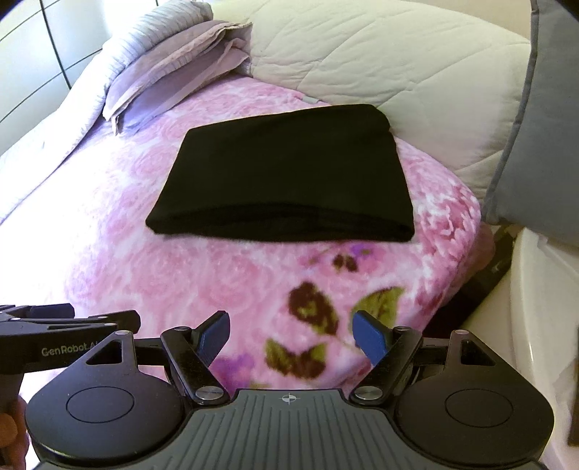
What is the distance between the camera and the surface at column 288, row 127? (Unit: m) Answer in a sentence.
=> Relative to the camera, the surface at column 288, row 127 sits at a depth of 0.392 m.
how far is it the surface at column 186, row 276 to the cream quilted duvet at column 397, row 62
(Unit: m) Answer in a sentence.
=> The distance separating the surface at column 186, row 276 and the cream quilted duvet at column 397, row 62 is roughly 0.469 m.
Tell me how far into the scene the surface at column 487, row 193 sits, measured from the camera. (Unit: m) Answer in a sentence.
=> The range from the camera to the surface at column 487, row 193 is 0.306 m.
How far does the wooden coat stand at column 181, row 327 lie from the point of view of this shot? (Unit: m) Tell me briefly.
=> I can't spot any wooden coat stand.
